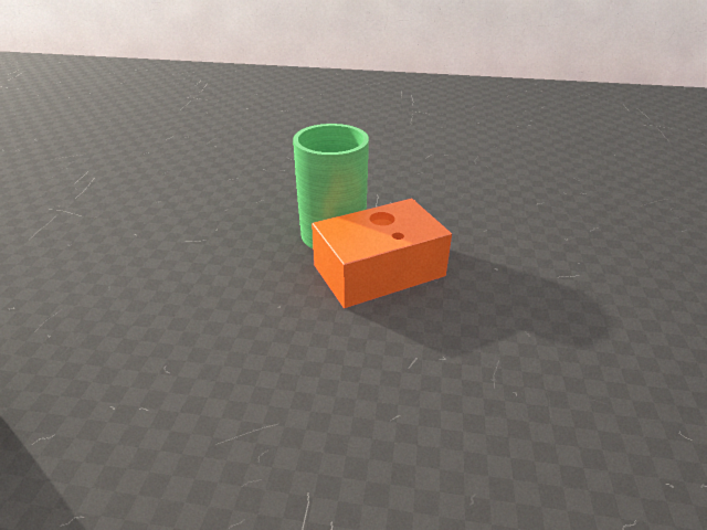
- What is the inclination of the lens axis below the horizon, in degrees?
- 38 degrees
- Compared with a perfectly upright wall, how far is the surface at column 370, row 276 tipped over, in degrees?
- 0 degrees
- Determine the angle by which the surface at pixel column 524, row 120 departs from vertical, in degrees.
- 90 degrees
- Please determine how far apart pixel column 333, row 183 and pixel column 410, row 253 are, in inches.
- 2.6 inches
